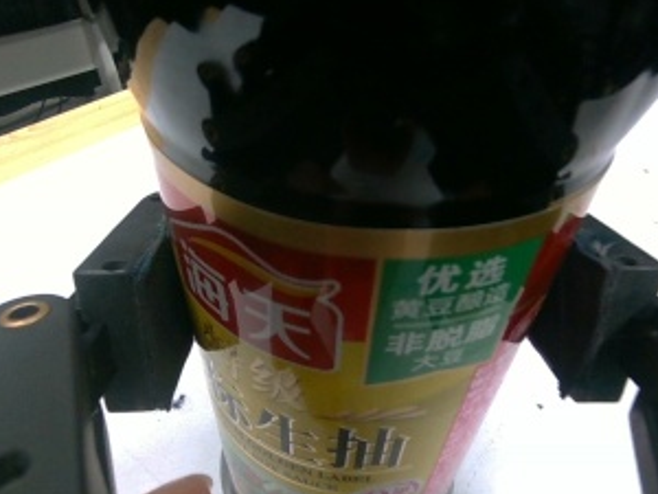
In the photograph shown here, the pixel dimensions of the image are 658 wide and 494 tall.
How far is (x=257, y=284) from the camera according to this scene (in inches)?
2.58

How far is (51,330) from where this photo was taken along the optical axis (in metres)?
0.07

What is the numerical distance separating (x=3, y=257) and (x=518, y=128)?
27.8 cm

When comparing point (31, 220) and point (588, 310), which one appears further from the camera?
point (31, 220)

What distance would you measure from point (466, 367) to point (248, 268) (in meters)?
0.04

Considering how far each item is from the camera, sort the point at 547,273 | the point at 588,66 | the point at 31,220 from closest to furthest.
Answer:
the point at 588,66, the point at 547,273, the point at 31,220

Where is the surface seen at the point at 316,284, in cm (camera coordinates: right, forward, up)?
(-0.2, 6.3, -0.5)

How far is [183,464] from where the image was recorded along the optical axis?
7.23 inches

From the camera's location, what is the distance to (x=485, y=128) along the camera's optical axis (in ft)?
0.16

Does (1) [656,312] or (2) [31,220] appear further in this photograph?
(2) [31,220]

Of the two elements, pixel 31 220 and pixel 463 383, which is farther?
pixel 31 220

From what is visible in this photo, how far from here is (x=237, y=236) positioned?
6.2 cm

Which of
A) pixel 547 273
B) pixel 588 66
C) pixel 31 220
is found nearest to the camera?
pixel 588 66

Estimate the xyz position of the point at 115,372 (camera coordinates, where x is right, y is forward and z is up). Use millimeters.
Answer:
(-37, 81, -22)

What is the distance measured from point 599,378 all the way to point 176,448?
0.16 meters

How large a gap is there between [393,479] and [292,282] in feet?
0.17

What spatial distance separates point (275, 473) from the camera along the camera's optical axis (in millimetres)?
93

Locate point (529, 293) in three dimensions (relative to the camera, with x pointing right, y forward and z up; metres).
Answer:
(0.030, 0.072, -0.007)

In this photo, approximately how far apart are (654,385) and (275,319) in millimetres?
61

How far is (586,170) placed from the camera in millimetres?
60

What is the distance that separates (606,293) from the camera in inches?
3.07

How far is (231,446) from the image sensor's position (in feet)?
0.33
